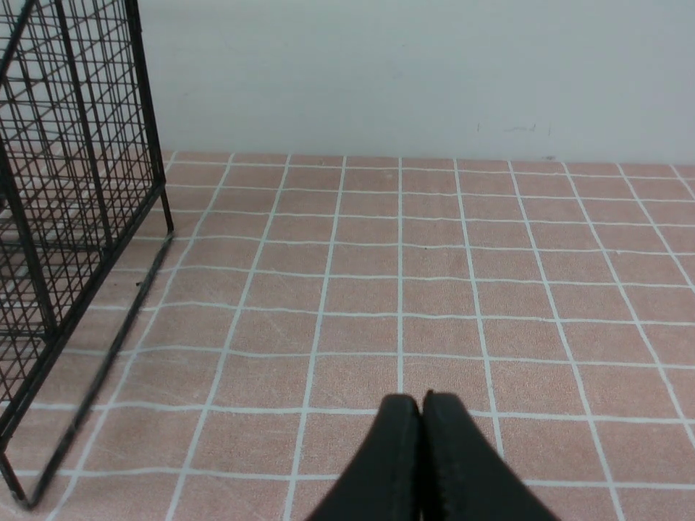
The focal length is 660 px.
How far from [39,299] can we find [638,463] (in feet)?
0.937

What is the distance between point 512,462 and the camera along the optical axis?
30.5 cm

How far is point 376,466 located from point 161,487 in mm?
234

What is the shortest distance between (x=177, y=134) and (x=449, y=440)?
545 mm

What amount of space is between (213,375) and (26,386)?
0.096 meters

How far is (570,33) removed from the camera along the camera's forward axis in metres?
0.526

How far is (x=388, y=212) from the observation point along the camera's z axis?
0.510 meters

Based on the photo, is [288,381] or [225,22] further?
[225,22]

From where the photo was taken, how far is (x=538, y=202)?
523mm

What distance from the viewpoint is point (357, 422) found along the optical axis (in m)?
0.327

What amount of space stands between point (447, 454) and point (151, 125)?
0.377m

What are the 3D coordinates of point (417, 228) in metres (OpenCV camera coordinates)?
(0.052, -0.024, 0.490)

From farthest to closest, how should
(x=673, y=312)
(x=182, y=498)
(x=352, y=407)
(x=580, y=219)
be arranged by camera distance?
(x=580, y=219), (x=673, y=312), (x=352, y=407), (x=182, y=498)

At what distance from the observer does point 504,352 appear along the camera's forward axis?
37.1 centimetres

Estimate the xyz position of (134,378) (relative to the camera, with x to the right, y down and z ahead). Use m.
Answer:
(-0.110, 0.061, 0.351)

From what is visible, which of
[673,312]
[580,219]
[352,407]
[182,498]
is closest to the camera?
[182,498]

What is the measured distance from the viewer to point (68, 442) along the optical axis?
1.030ft

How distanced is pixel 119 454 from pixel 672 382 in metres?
0.285

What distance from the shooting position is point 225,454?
30.7 cm

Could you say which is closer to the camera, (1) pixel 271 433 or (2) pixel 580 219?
(1) pixel 271 433

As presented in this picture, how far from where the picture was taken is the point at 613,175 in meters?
0.560

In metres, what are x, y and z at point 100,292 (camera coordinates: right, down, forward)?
(-0.150, 0.020, 0.415)

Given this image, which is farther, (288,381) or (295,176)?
(295,176)
